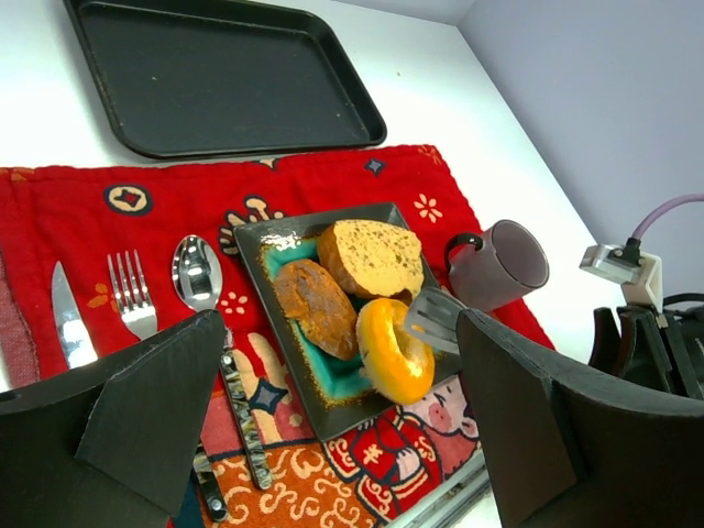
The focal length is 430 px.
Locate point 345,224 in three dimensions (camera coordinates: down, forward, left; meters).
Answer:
(-0.045, 0.429, 0.009)

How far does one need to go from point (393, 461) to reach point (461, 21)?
2.934 ft

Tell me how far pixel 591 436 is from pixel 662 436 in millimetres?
16

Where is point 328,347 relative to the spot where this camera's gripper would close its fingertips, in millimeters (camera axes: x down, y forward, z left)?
(53, 240, 18)

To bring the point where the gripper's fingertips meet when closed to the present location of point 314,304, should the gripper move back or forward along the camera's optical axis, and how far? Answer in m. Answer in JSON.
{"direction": "forward", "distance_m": 0.238}

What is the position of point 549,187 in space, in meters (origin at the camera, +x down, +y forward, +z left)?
(-0.152, 0.786, -0.356)

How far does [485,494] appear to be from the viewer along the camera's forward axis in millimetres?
423

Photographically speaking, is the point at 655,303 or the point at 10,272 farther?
the point at 655,303

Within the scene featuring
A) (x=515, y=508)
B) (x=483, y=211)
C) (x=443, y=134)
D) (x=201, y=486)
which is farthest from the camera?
(x=443, y=134)

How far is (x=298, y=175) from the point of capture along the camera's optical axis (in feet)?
1.556

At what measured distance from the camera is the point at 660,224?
73.2cm

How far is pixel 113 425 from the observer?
0.081 m

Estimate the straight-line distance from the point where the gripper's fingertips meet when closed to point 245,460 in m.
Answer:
0.234

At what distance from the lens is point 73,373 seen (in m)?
0.088

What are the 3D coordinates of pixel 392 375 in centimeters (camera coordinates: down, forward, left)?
(8.9, 36.5, -3.1)

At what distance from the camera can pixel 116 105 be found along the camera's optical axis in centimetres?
41.9

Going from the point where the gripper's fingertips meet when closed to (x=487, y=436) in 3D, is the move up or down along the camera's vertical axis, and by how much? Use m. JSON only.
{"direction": "down", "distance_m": 0.028}

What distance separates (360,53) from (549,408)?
70.2cm

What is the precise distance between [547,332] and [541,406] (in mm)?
559

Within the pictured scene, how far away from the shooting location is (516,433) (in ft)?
0.312

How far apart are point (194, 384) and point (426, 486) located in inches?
12.99

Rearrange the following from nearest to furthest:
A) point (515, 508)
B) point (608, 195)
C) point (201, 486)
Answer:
point (515, 508) → point (201, 486) → point (608, 195)

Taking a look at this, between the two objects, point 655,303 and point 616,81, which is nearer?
point 655,303

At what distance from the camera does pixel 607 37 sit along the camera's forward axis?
716 mm

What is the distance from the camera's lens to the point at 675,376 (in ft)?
1.107

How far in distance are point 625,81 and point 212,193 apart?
2.303 ft

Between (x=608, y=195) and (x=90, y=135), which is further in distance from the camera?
(x=608, y=195)
